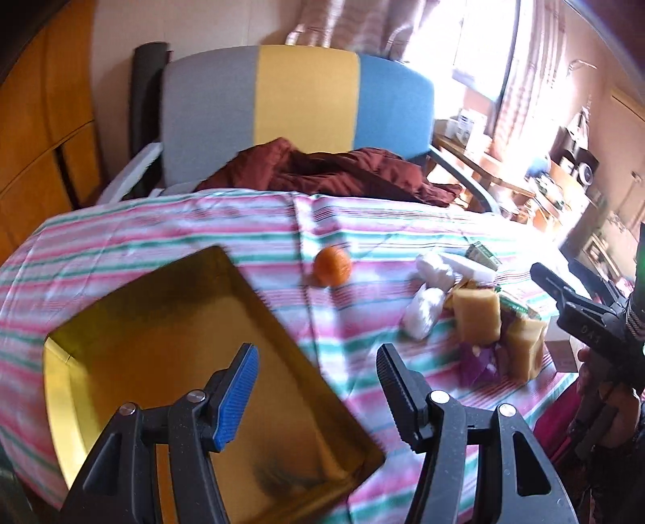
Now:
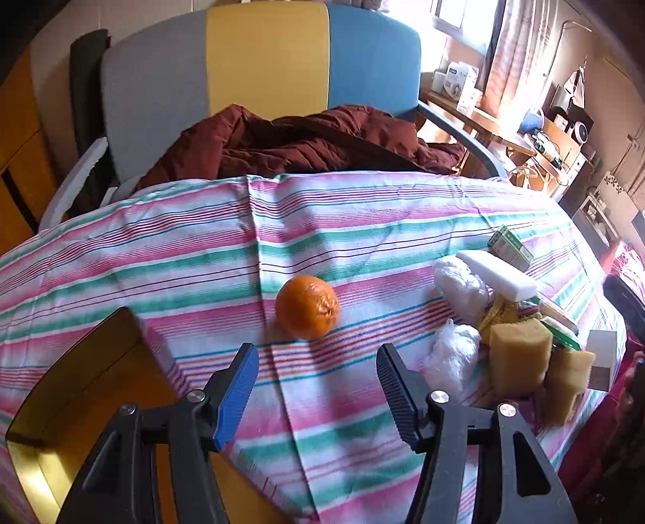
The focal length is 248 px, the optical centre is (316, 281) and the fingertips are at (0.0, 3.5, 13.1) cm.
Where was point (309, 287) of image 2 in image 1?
[336, 252]
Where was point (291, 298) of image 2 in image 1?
[324, 256]
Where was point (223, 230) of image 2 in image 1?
[276, 222]
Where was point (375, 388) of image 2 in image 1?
[371, 320]
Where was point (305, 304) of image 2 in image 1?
[333, 259]
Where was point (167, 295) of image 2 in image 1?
[235, 254]
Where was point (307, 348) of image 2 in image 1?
[330, 293]
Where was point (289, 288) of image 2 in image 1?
[322, 252]
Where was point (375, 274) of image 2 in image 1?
[376, 259]
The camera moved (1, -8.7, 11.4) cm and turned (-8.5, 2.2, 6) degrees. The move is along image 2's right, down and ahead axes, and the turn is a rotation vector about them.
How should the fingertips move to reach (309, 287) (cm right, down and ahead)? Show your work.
Same point in image 1: (336, 252)
Lens distortion: small
Corrected for the turn = (336, 252) rotated by (8.5, -2.2, -6) degrees = (322, 212)
Disparity in y = 212 - 287 = -75 px
Pixels from centre = 212 - 281 = -69 px
Depth = (focal length * move down - pixels from centre * move ahead) / disparity = (248 * (-8.7) - (-69) * 11.4) / (-75) = (-2157.6 - (-786.6)) / (-75) = -1371 / (-75) = 18.3 cm
Right of the camera = (x - centre x) * depth / focal length = (309 - 316) * 18.3 / 248 = -0.5 cm
Down from the camera = (y - centre y) * depth / focal length = (287 - 281) * 18.3 / 248 = 0.4 cm
Offset = (right, down, depth) - fingertips = (-0.5, 0.4, 18.3) - (0.0, 3.5, 13.1) = (-0.5, -3.1, 5.2) cm
Would the fingertips close on that exact spot? no
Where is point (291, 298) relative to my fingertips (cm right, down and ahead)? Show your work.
Same point in image 1: (324, 256)
Lens distortion: small
Corrected for the turn = (324, 256) rotated by (8.5, -2.2, -6) degrees = (310, 218)
Disparity in y = 218 - 298 = -80 px
Pixels from centre = 218 - 281 = -63 px
Depth = (focal length * move down - pixels from centre * move ahead) / disparity = (248 * (-8.7) - (-63) * 11.4) / (-80) = (-2157.6 - (-718.2)) / (-80) = -1439.4 / (-80) = 18.0 cm
Right of the camera = (x - centre x) * depth / focal length = (291 - 316) * 18.0 / 248 = -1.8 cm
Down from the camera = (y - centre y) * depth / focal length = (298 - 281) * 18.0 / 248 = 1.2 cm
Offset = (right, down, depth) - fingertips = (-1.8, 1.2, 18.0) - (0.0, 3.5, 13.1) = (-1.8, -2.3, 4.9) cm
Would the fingertips close on that exact spot? no
